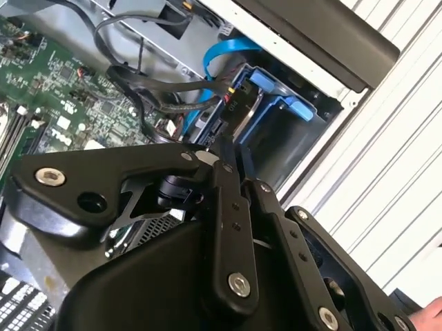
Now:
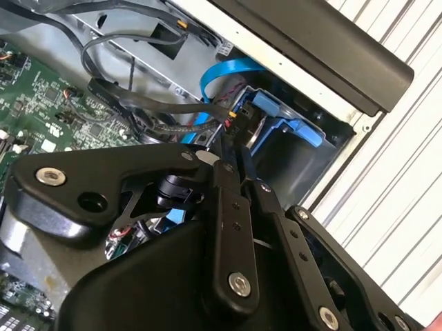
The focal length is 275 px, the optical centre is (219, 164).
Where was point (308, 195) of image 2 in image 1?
[299, 164]
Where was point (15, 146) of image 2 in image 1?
[34, 121]
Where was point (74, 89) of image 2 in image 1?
[87, 69]
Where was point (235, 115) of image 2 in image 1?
[233, 91]
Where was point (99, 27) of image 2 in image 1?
[111, 8]
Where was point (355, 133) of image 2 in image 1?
[342, 108]
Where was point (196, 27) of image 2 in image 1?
[200, 8]
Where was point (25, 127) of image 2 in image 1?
[42, 104]
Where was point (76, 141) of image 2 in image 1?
[89, 118]
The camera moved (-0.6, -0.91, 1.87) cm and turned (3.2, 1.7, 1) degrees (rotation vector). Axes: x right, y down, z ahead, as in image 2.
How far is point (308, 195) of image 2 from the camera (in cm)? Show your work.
Match in image 1: (299, 164)
Lens distortion: small
Without the rotation = (299, 164) rotated by (-3.2, -1.7, -1) degrees = (290, 178)
Disparity in x = 290 − 308 = -18 px
Pixels from centre = 290 − 219 = 71 px
Depth = (focal length × move right − pixels from centre × move ahead) ÷ disparity = (275 × (-0.6) − 71 × 1.87) ÷ (-18) = (-165 − 132.77) ÷ (-18) = -297.77 ÷ (-18) = 16.5 cm
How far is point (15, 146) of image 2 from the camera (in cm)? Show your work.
Match in image 1: (34, 121)
Lens distortion: small
Without the rotation = (34, 121) rotated by (-3.2, -1.7, -1) degrees = (23, 139)
Disparity in x = 23 − 15 = 8 px, too small to triangulate
Estimated depth ≈ 28.7 cm
